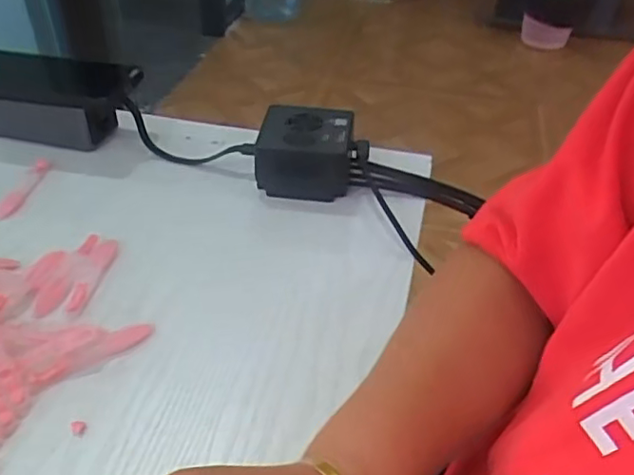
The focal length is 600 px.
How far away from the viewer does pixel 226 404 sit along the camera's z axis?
1.164ft

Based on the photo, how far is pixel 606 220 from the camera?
0.892 feet

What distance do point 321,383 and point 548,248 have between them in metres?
0.155

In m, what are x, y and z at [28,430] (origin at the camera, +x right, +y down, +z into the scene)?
(-0.162, 0.109, 0.338)

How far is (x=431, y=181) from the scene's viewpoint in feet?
1.783

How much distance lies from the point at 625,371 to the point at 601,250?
2.88 inches

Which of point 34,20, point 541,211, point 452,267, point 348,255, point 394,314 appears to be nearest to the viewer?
point 541,211

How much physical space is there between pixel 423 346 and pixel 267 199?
241 mm

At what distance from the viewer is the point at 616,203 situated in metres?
0.268

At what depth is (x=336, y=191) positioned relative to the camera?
1.684 feet

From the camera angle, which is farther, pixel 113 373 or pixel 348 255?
pixel 348 255

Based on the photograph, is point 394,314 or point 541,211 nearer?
point 541,211

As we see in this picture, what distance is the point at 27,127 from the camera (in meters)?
0.550

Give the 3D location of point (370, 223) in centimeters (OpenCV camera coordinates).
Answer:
(4.3, -1.1, 48.7)

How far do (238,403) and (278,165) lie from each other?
0.203m

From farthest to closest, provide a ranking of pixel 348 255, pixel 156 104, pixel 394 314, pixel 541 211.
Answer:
pixel 156 104, pixel 348 255, pixel 394 314, pixel 541 211

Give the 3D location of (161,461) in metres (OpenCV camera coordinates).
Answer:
(-0.085, 0.122, 0.327)

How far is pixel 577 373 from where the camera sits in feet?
0.911

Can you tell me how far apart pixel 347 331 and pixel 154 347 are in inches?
4.93

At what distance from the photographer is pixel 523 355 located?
12.57 inches

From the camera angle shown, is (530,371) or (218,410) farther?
(218,410)

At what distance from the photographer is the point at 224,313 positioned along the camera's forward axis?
41.0 centimetres

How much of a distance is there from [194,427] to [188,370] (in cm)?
4.1
